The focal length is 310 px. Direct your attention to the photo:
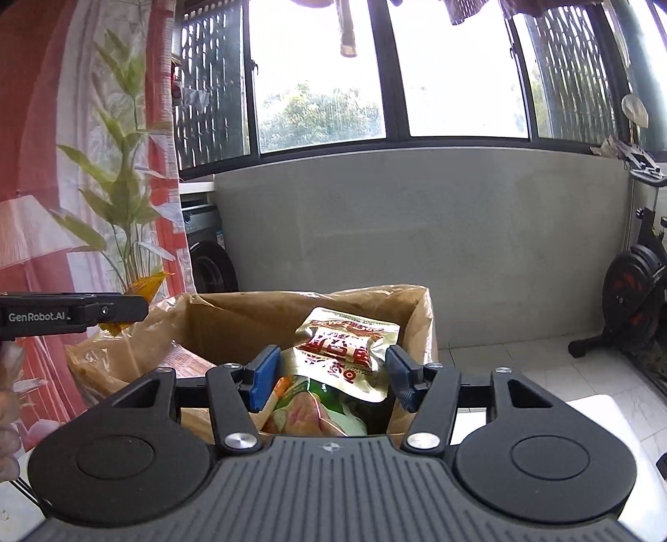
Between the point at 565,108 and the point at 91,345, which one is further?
the point at 565,108

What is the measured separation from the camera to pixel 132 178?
615mm

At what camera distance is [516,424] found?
0.056 m

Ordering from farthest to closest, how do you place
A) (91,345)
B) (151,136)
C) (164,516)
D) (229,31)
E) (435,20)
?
(229,31) → (435,20) → (151,136) → (91,345) → (164,516)

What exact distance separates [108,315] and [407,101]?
157.8 cm

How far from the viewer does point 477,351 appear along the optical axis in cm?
143.3

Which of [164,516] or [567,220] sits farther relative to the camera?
[567,220]

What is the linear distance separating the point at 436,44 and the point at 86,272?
1.743 meters

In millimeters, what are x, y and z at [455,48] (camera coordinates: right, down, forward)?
(646, -1176, 1206)

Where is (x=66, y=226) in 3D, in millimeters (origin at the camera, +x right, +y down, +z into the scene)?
(-531, -98, 451)

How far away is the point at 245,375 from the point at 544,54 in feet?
6.935

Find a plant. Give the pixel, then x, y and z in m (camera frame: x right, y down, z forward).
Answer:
(121, 200), at (-0.488, -0.175, 0.592)

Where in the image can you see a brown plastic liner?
(104, 362)

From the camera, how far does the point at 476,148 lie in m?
1.230

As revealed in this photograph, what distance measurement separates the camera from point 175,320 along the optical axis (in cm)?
34.5

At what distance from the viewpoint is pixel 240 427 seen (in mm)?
61

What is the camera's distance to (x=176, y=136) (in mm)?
1596

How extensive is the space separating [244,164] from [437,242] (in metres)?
1.048

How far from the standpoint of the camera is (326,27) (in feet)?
4.144
